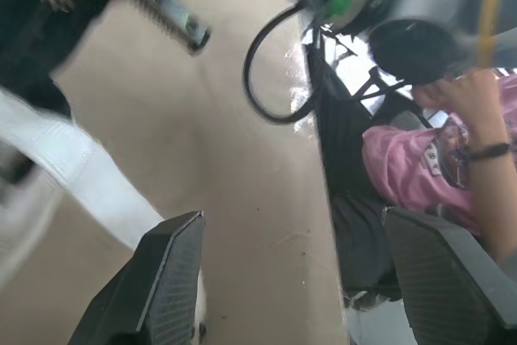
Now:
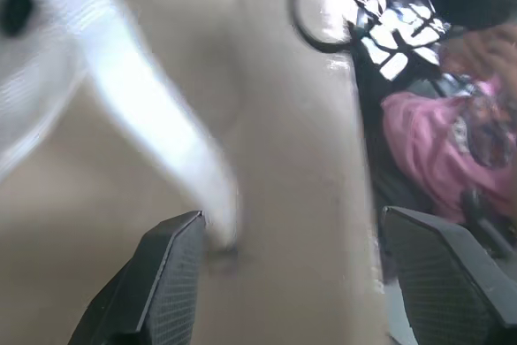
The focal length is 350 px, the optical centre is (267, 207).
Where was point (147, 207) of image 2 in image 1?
hidden
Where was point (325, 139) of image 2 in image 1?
[288, 194]
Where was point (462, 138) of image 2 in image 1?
[434, 162]
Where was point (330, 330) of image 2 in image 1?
out of view
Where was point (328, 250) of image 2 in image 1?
[290, 301]
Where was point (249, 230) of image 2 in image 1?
[217, 292]
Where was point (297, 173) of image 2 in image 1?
[261, 232]
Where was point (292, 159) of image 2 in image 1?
[257, 219]
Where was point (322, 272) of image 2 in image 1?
[284, 321]
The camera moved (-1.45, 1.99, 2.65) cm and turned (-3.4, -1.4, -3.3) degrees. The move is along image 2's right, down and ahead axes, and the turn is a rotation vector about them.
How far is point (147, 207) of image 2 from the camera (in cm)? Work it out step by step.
Match in image 1: hidden, so can't triangulate
Estimated depth ~ 12.1 cm
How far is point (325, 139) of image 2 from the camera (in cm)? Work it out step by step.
Match in image 1: (288, 194)
Lens distortion: small
Corrected for the turn = (288, 194) rotated by (3.4, 1.4, 3.3) degrees = (298, 175)
Disparity in y = 175 - 139 = 36 px
Pixels from centre = 175 - 207 = -32 px
Depth = (focal length * move down - pixels from centre * move ahead) / disparity = (350 * 1.99 - (-32) * 2.65) / 36 = (696.5 - (-84.8)) / 36 = 781.3 / 36 = 21.7 cm
